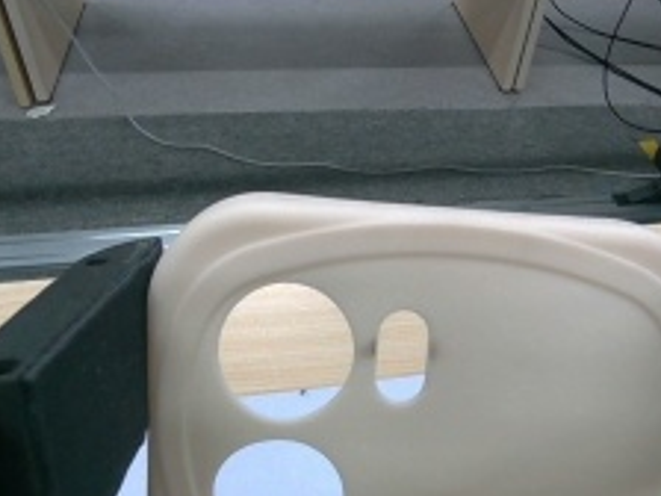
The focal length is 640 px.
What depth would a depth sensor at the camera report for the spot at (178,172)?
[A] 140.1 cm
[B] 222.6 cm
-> A
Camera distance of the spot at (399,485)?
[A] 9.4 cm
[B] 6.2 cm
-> A
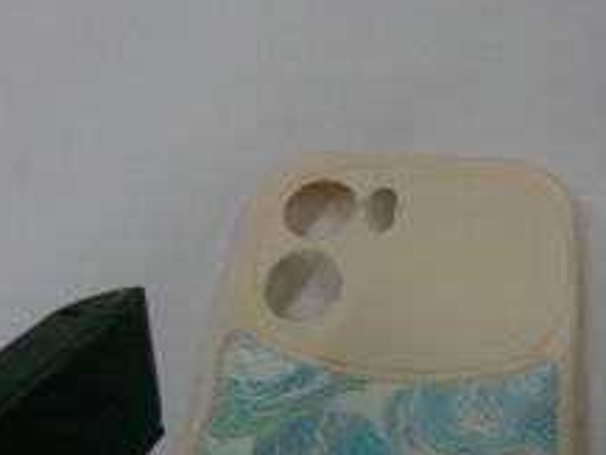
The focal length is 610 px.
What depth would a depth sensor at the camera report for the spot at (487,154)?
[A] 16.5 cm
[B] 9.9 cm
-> A
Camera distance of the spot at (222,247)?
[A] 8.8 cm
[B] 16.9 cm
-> B
